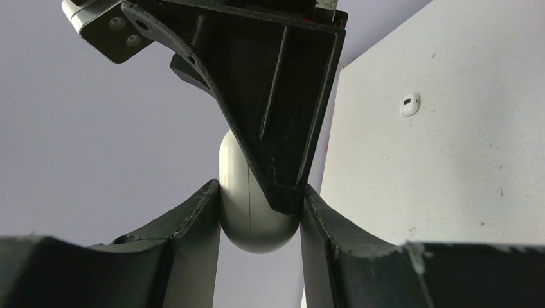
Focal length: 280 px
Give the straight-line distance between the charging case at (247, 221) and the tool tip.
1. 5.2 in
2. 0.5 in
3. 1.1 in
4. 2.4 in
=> 3. 1.1 in
